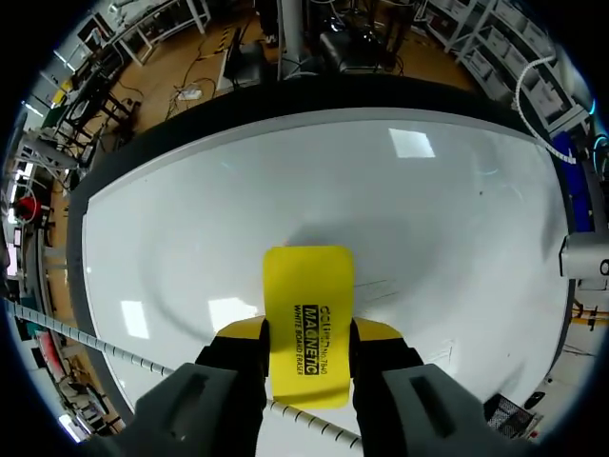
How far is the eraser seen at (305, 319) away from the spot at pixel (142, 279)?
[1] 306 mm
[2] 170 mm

2

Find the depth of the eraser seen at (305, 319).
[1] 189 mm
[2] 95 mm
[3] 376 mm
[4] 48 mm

2

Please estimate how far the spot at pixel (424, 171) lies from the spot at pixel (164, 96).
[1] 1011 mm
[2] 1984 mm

2

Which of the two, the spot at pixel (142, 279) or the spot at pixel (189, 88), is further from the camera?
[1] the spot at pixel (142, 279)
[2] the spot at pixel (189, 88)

2

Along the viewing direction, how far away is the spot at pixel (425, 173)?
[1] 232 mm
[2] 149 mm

2

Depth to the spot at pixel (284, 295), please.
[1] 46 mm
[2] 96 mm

2

